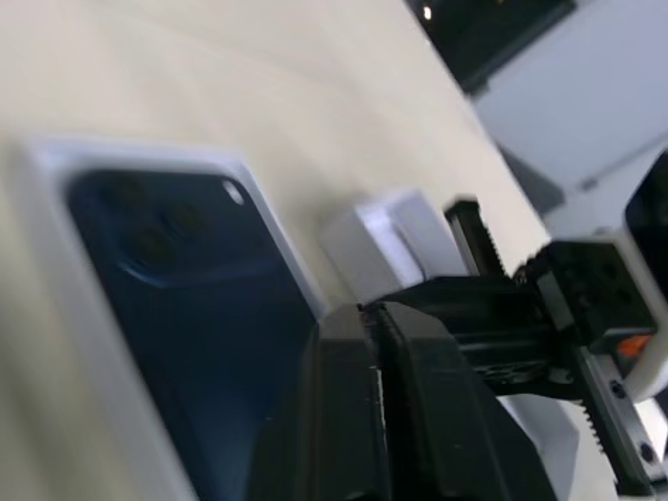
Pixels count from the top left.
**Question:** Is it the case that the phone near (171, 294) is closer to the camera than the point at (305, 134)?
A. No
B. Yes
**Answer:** B

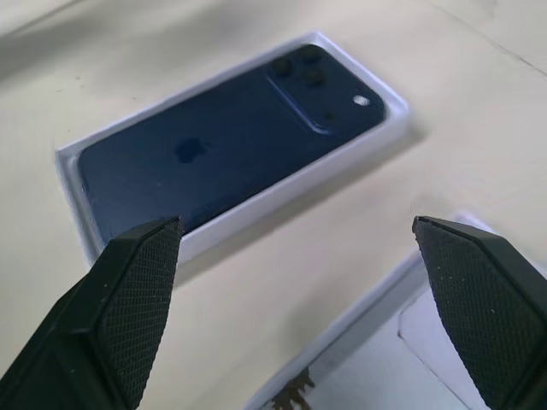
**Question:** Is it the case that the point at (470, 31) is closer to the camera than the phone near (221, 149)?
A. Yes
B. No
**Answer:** B

